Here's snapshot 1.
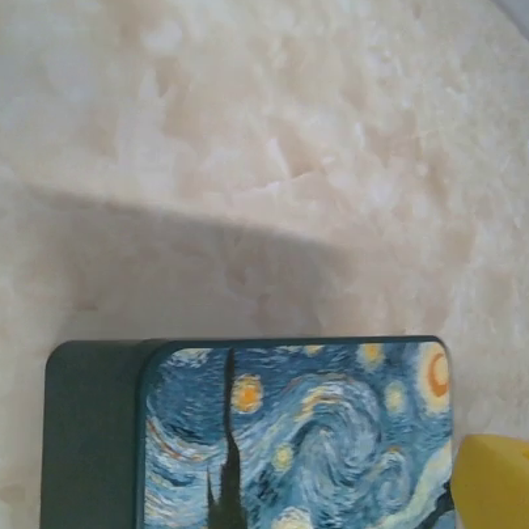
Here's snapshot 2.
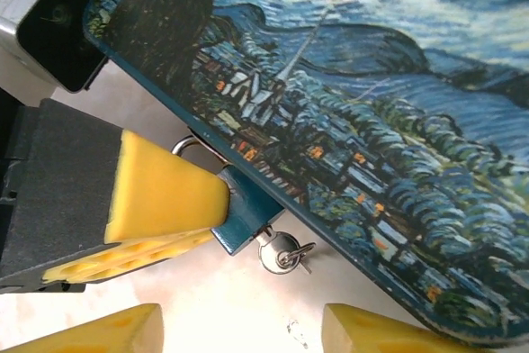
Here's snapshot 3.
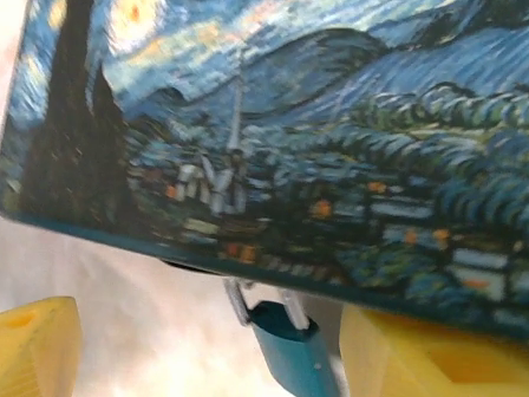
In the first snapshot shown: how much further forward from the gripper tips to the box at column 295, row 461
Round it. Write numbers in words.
Six centimetres.
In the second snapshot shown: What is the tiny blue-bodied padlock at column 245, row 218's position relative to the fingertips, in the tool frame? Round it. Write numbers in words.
Right: zero centimetres, up: one centimetre, forward: four centimetres.
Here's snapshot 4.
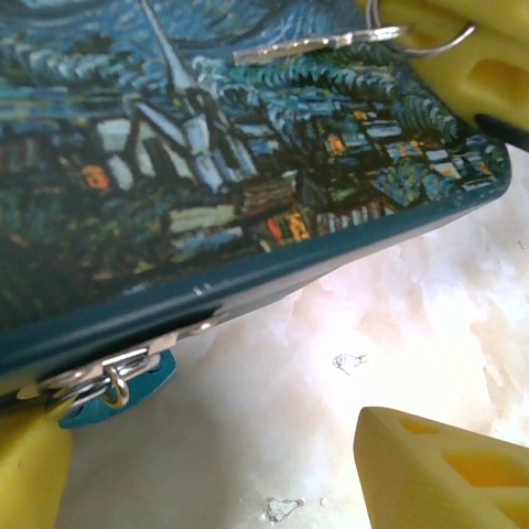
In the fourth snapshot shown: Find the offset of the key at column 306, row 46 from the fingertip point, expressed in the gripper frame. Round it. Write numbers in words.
Right: one centimetre, up: seven centimetres, forward: one centimetre.
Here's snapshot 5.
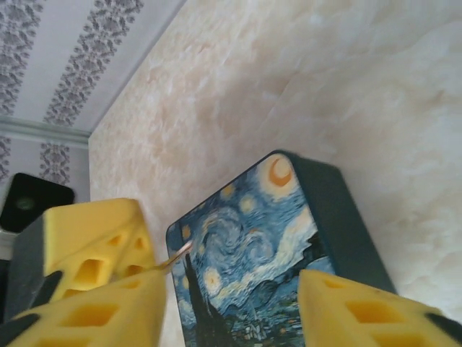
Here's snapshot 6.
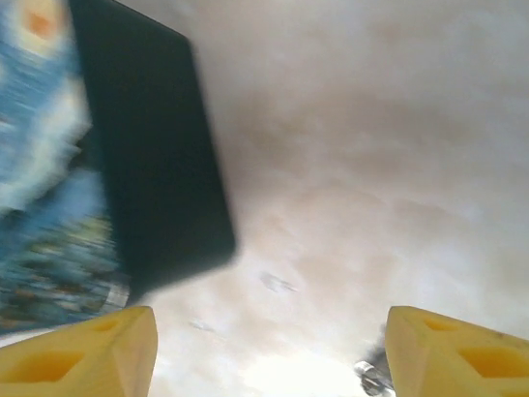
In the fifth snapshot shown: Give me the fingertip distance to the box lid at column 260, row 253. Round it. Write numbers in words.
Twelve centimetres.
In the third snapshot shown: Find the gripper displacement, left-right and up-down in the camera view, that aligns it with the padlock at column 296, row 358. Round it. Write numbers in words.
Right: two centimetres, down: four centimetres.
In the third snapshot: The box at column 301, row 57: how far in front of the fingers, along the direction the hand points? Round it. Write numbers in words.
Two centimetres.
